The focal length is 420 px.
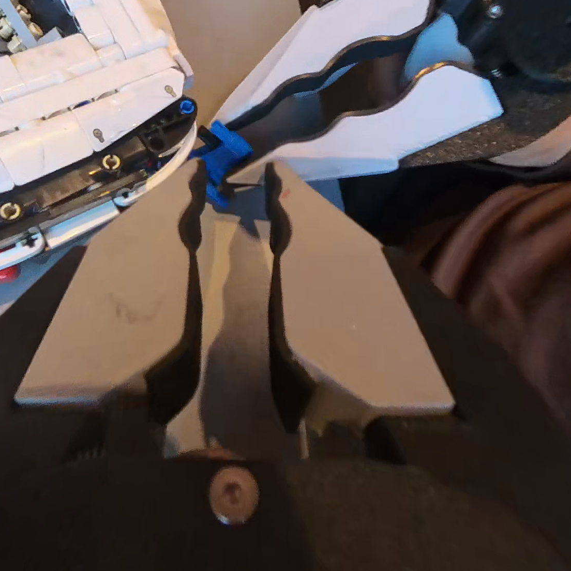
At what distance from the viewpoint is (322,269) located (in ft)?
0.297

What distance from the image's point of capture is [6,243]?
113 millimetres

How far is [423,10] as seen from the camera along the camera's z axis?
0.141 m

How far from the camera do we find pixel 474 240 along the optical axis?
9.91 inches

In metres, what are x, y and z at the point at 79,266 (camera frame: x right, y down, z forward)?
(-0.044, -0.005, 0.085)

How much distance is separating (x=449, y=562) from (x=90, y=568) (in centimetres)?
3.8

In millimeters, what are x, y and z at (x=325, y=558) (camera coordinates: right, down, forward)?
(4, 28, 52)

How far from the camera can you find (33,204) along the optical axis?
11.3 cm

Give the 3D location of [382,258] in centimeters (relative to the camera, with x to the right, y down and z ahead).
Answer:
(2.1, -0.7, 9.4)

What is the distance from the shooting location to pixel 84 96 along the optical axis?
114 mm

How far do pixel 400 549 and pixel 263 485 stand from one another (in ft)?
0.052

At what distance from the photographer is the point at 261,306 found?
0.586 ft

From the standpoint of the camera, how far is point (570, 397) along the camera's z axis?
0.651 feet

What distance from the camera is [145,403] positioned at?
7.0 cm
